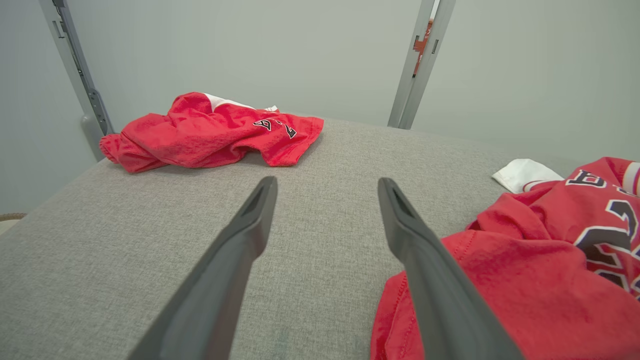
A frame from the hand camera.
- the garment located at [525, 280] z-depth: 159 millimeters
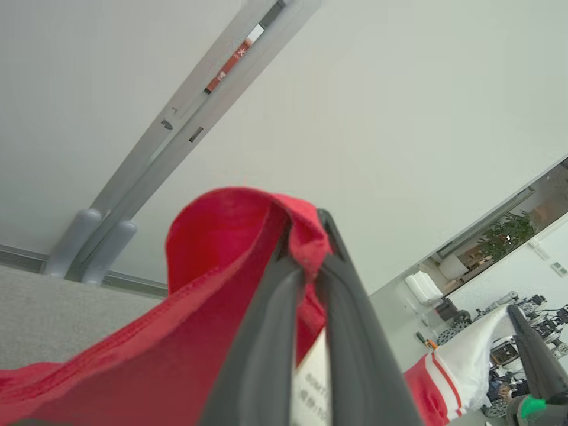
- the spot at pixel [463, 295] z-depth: 3656 millimeters
